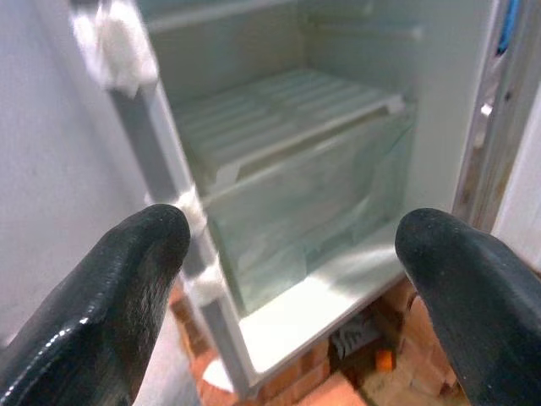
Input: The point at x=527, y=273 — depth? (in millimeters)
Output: 64
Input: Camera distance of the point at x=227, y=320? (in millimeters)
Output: 349
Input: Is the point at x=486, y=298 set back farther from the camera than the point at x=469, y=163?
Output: no
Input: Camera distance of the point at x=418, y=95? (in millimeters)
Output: 516
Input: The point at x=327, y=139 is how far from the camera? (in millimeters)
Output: 441
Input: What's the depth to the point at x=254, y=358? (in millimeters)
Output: 456
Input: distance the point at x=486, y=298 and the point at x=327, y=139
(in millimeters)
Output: 391
